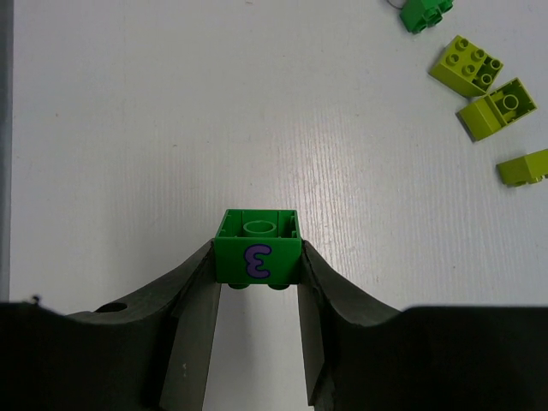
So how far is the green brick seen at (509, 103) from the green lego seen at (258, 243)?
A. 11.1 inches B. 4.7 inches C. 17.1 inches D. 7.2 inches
A.
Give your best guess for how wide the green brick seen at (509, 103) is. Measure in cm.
3.0 centimeters
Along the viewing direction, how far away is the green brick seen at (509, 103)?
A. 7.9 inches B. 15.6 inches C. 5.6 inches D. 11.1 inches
D.
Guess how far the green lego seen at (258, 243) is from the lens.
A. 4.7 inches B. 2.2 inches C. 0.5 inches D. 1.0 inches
A.
